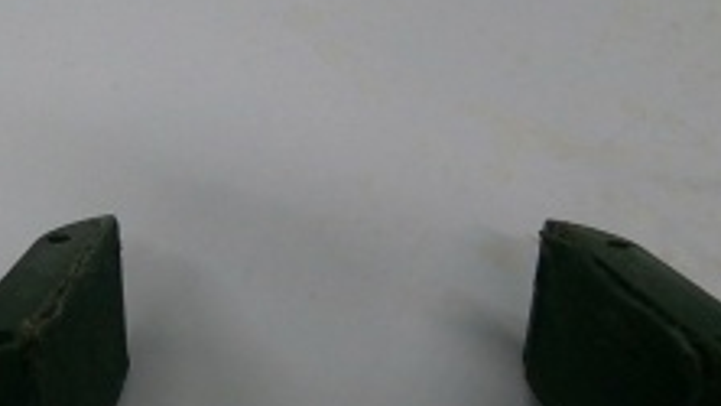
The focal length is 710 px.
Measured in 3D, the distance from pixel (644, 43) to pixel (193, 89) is 9.0 cm.
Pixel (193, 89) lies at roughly 13.3 cm from the camera.
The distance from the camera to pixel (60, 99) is 12.9 cm.
